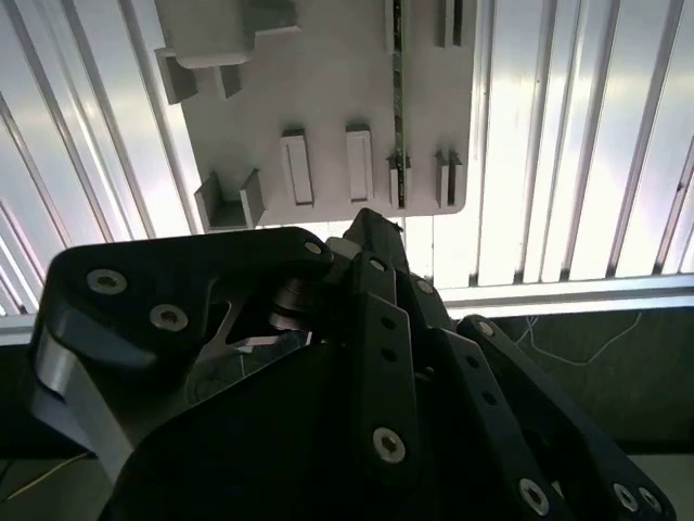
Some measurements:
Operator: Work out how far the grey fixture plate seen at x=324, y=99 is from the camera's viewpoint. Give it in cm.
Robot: Approx. 30.1 cm.
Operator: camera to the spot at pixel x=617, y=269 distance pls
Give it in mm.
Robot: Approx. 372 mm.
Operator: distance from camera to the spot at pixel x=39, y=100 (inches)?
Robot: Approx. 12.4 in.
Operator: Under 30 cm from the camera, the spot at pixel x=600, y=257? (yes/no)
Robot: No.
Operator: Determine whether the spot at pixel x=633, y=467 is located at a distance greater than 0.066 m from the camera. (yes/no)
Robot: Yes.
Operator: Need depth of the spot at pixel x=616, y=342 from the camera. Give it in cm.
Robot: Approx. 143.5 cm.
